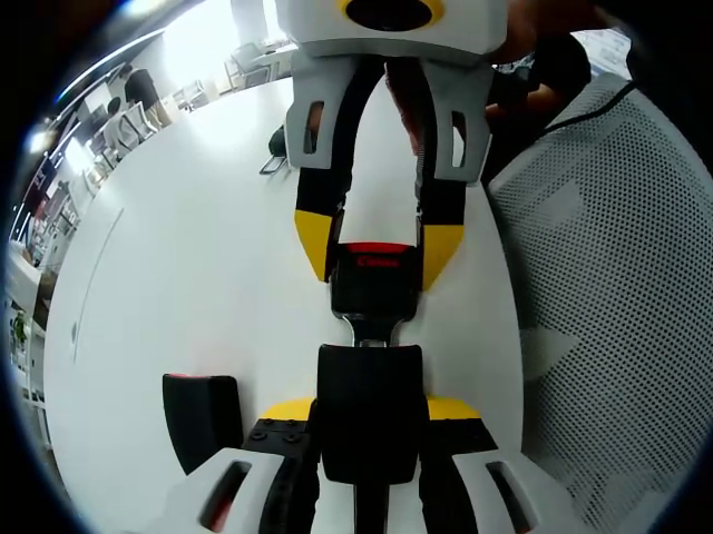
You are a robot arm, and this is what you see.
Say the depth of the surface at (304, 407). 8.8cm
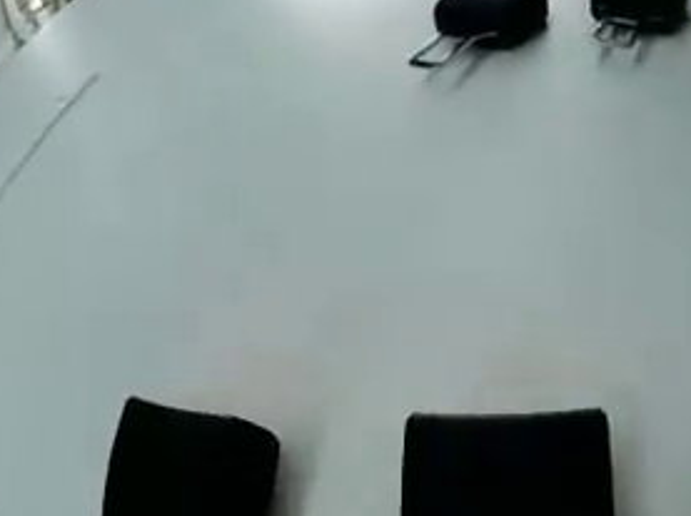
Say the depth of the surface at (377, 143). 23.9cm
